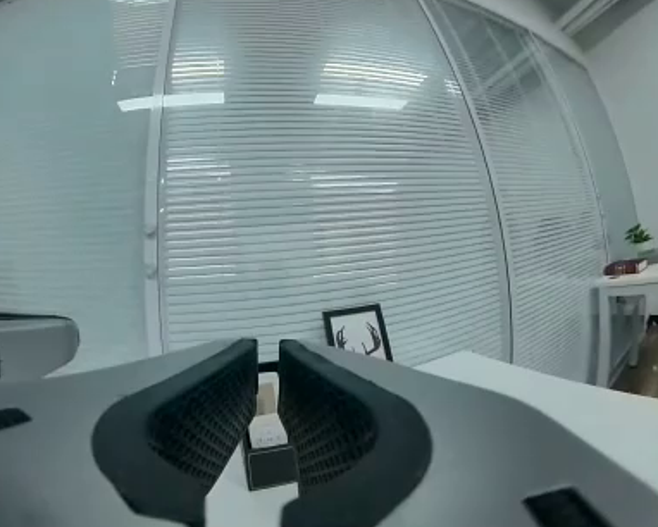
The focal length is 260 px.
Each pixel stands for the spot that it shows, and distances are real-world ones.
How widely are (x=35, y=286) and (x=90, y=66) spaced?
0.721m

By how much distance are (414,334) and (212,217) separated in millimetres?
639

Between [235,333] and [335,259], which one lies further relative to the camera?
[335,259]

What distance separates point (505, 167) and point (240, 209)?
991 mm

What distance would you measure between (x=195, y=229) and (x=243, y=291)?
0.647ft

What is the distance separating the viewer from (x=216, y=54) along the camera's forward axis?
59.9cm

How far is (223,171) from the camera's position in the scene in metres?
0.606

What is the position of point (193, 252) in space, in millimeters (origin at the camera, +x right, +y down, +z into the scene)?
(-328, -20, 581)

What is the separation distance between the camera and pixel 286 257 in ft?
2.147

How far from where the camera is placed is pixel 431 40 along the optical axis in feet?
2.864

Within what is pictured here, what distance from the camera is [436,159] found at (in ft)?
2.671

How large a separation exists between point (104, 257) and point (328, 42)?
99.0 cm

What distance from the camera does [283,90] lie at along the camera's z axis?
0.664m

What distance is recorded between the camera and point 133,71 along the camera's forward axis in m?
0.508

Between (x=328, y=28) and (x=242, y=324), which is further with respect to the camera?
(x=328, y=28)

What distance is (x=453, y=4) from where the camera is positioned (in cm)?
97.9

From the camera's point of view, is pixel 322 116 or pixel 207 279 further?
pixel 322 116

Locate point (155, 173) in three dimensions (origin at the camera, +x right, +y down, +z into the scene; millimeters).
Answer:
(-428, -219, 528)

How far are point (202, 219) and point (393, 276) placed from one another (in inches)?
21.07

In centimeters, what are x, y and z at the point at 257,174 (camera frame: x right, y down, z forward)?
(-18.3, -23.1, 63.5)

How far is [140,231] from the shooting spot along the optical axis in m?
0.533
